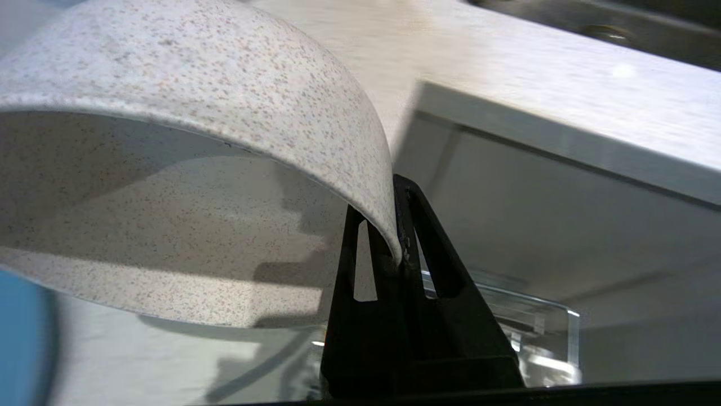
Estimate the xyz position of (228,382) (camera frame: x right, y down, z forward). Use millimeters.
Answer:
(-78, 103, 217)

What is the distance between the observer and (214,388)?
21.6cm

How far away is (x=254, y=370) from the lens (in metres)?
0.22

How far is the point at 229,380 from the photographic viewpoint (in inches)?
8.57

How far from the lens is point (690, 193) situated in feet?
1.05

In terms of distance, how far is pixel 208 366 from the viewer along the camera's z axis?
22.0 centimetres

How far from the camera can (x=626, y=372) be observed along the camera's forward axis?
1.459 feet

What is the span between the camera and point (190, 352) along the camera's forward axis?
222 mm

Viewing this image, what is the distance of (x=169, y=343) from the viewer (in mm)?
224

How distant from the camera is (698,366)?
1.196 ft
